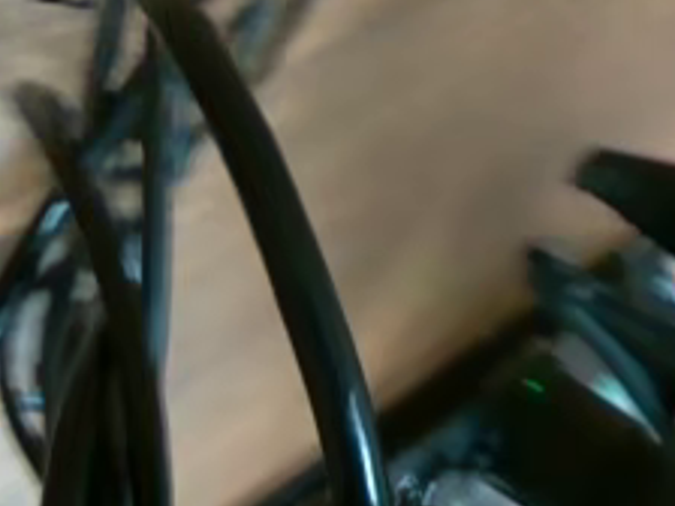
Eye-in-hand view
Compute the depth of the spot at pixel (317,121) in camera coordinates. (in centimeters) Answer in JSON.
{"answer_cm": 34.0}
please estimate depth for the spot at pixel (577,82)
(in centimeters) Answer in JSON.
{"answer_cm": 44.3}
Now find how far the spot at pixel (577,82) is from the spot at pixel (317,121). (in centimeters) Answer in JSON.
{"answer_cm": 15.9}
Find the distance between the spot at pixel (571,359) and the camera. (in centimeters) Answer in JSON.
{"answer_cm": 50.3}
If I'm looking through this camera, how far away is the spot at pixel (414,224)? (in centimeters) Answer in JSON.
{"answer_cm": 41.0}
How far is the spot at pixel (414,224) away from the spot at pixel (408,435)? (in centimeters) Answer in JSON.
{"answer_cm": 10.4}
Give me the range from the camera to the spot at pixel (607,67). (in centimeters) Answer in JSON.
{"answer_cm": 45.6}
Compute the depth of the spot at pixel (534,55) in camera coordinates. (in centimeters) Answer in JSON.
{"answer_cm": 41.0}
